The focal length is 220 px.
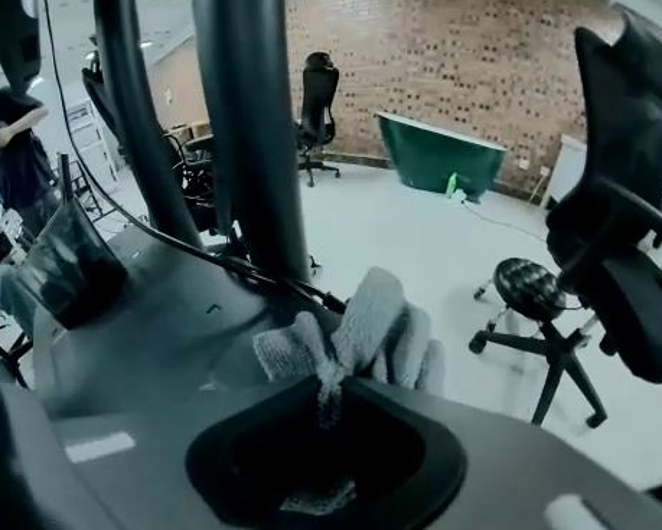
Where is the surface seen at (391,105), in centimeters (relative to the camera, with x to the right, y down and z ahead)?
(69.4, -185.6, 216.0)

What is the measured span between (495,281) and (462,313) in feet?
0.698

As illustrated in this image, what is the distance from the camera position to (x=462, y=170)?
1.767 m

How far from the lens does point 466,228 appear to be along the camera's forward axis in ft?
4.879

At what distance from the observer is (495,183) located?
2.086m

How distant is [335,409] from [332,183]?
89.88 inches

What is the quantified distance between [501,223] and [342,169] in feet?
6.085

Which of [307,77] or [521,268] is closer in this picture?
[521,268]

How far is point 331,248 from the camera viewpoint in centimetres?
131.3

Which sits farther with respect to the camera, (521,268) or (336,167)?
(336,167)

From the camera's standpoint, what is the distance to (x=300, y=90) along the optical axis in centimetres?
243.2

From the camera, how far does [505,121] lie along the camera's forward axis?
65.74 inches

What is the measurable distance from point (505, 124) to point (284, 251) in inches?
111.44

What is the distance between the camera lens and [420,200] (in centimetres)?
184.7

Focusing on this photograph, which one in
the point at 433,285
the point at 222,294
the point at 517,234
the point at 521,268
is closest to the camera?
the point at 222,294

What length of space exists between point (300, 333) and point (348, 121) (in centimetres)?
305.0

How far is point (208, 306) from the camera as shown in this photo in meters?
0.159

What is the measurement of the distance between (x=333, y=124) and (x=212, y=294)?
2.333m

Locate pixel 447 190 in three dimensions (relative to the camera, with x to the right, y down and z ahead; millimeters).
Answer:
(1127, -724, 1902)

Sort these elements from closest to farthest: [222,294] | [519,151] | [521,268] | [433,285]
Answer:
[222,294]
[521,268]
[433,285]
[519,151]

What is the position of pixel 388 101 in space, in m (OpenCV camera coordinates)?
(0.659, -1.902, 2.142)

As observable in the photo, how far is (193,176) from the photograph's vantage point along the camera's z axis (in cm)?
76.3

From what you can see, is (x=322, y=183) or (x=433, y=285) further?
(x=322, y=183)
